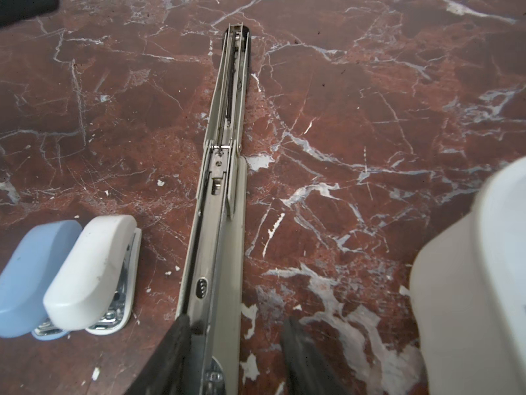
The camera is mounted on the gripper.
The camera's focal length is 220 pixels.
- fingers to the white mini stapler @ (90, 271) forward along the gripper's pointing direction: 22 mm
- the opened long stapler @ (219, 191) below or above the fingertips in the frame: above
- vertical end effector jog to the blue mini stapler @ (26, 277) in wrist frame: 6 mm up
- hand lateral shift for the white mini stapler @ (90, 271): 69 mm to the left
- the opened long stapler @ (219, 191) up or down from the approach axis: up
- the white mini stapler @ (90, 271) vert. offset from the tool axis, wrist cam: 9 mm up
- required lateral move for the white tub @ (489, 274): right
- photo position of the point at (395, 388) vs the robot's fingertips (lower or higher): lower
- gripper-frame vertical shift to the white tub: 38 mm up
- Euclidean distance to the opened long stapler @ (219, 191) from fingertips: 73 mm
